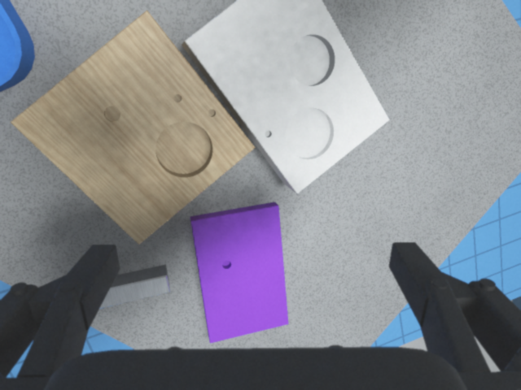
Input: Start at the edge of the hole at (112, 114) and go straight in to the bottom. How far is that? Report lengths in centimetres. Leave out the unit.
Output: 0.3
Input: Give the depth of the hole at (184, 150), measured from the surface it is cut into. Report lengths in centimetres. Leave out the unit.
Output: 1.1
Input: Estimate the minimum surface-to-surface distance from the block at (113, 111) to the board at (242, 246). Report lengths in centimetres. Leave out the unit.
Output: 1.8
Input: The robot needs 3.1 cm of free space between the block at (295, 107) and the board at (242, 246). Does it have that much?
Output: no
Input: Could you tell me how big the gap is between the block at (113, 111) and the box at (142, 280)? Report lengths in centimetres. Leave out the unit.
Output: 3.2
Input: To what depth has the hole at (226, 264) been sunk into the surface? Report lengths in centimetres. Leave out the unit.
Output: 0.6
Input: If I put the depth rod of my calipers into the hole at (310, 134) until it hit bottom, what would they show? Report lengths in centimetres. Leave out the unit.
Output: 0.6
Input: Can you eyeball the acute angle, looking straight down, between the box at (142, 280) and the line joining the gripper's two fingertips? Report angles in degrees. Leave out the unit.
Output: 7
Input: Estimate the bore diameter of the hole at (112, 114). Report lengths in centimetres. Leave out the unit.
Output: 0.9
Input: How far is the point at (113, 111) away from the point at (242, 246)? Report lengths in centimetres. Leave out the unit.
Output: 12.7
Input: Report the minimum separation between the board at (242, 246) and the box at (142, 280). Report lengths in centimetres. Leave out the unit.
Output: 2.2
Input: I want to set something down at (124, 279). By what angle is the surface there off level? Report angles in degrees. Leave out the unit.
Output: 90
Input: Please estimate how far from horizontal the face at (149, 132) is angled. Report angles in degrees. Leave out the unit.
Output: 0
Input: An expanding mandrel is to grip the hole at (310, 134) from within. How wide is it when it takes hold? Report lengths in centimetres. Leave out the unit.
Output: 3.4
